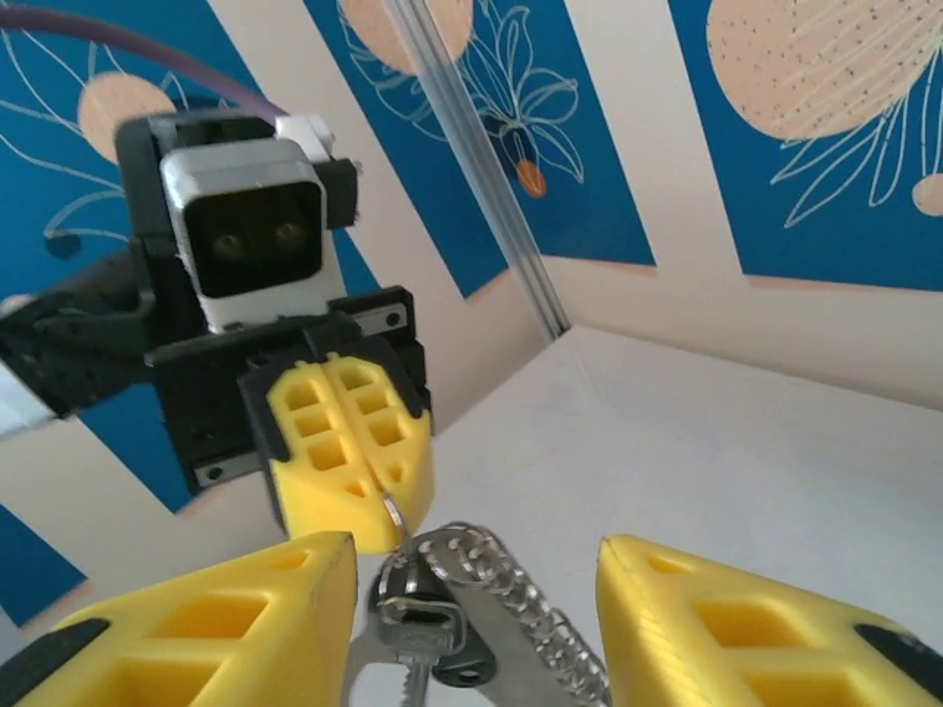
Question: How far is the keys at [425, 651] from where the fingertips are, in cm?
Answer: 9.7cm.

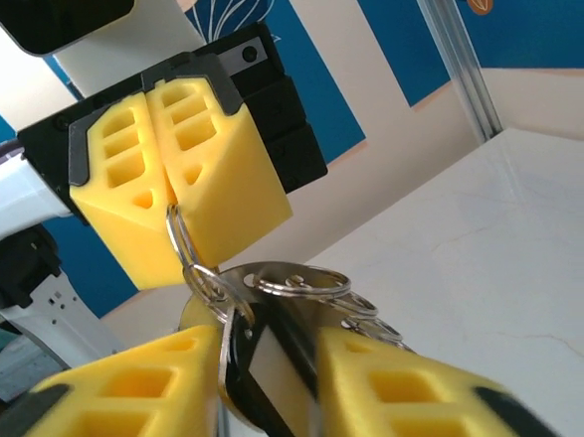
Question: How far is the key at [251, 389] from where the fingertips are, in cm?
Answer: 1.5cm.

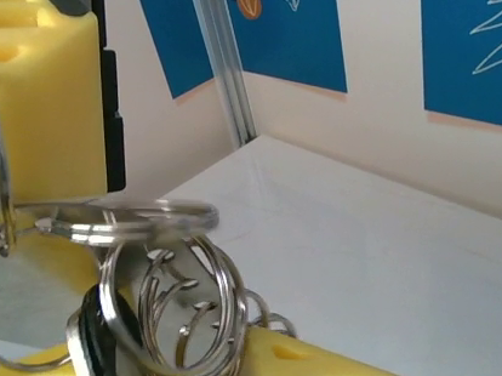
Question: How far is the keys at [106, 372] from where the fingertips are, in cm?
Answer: 2.7cm.

